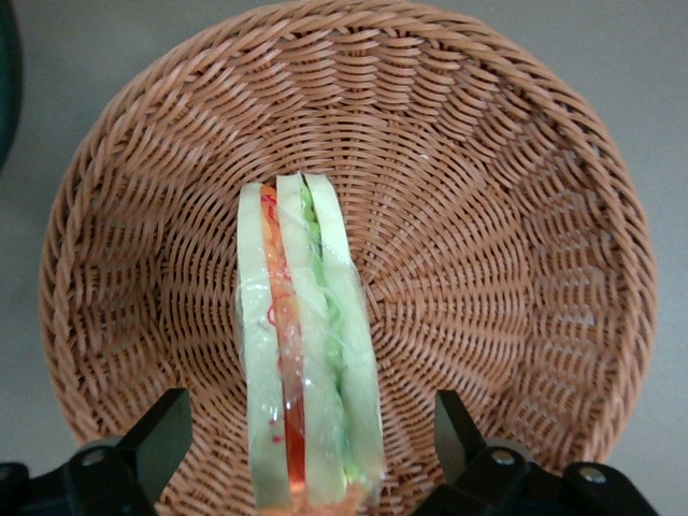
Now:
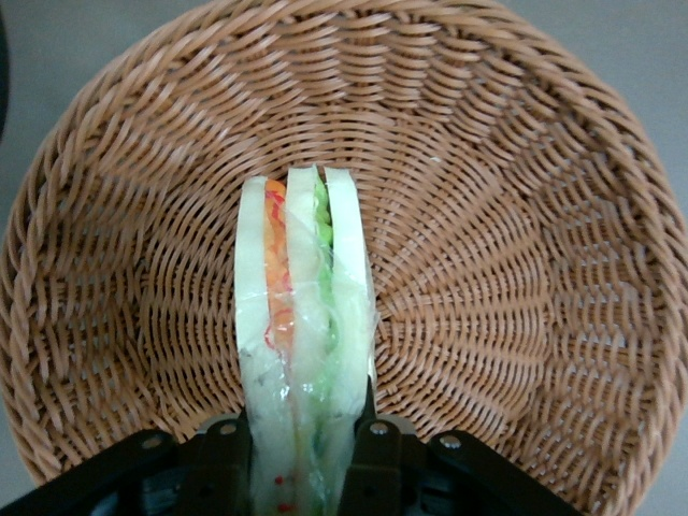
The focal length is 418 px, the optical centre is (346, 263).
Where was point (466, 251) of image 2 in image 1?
[452, 239]
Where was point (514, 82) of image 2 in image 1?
[491, 87]
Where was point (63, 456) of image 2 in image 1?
[100, 419]
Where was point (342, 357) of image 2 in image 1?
[336, 329]
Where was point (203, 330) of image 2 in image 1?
[217, 312]
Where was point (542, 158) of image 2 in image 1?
[519, 155]
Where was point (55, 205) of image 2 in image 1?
[89, 202]
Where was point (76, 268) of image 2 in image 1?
[107, 256]
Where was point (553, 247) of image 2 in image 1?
[532, 236]
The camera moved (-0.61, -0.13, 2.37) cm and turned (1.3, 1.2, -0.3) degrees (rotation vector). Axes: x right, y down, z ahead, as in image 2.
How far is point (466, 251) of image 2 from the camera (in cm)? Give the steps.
Same point in image 1: (452, 239)
Lens distortion: small
Corrected for the turn = (452, 239) rotated by (-1.3, -1.2, 0.3) degrees = (443, 249)
Disparity in x = 443 - 466 = -23 px
Pixels from centre = 443 - 346 = 97 px
Depth = (focal length * move right - pixels from centre * move ahead) / disparity = (418 * (-0.61) - 97 * 2.37) / (-23) = (-254.98 - 229.89) / (-23) = -484.87 / (-23) = 21.1 cm
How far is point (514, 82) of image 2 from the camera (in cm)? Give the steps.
Same point in image 1: (491, 87)
Lens distortion: small
Corrected for the turn = (491, 87) rotated by (-1.3, -1.2, 0.3) degrees = (481, 100)
Disparity in x = 481 - 514 = -33 px
Pixels from centre = 481 - 346 = 135 px
Depth = (focal length * move right - pixels from centre * move ahead) / disparity = (418 * (-0.61) - 135 * 2.37) / (-33) = (-254.98 - 319.95) / (-33) = -574.93 / (-33) = 17.4 cm
